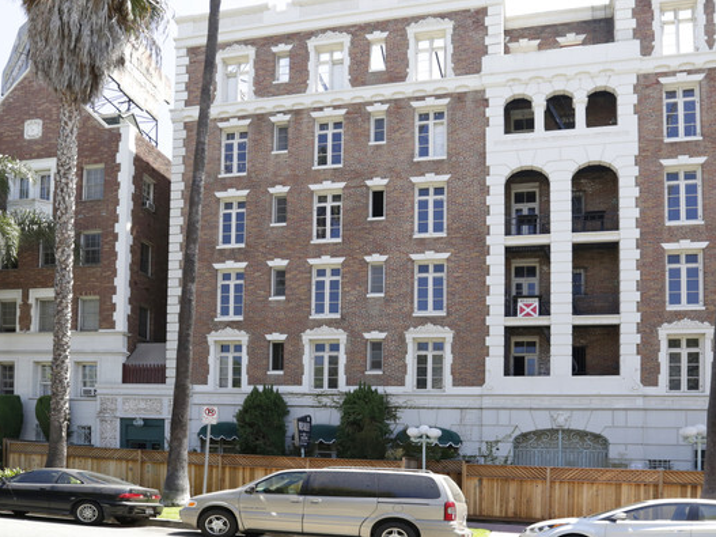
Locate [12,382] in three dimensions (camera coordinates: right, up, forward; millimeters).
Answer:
(-14107, -4668, 39375)

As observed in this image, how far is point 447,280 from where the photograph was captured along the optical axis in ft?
112

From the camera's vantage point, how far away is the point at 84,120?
130 feet

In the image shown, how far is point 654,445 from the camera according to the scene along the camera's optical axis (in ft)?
103

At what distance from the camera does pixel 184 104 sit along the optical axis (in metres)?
38.3

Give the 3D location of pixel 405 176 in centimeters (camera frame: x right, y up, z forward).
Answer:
(171, 335, 3524)

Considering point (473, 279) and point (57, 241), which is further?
point (473, 279)

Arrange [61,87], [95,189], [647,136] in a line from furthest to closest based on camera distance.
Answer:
[95,189], [647,136], [61,87]

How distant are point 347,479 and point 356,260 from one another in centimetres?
1805

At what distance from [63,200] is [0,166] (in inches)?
469

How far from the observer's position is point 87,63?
25.8 meters

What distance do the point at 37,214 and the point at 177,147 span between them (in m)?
5.98

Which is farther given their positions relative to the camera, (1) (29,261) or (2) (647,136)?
(1) (29,261)

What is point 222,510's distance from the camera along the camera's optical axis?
18389 millimetres

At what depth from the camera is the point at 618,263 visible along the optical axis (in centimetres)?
3373

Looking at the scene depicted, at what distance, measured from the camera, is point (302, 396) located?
35133 millimetres

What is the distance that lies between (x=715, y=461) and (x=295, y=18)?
24.4 meters

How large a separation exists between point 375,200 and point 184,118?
336 inches

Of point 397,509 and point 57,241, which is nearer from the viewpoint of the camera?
point 397,509

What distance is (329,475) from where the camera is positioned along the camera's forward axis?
58.8 ft

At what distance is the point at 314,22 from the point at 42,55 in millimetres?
13519

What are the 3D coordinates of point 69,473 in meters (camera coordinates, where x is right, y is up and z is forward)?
(-6.37, -4.54, 21.40)

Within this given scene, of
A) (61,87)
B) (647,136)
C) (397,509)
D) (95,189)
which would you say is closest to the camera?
(397,509)
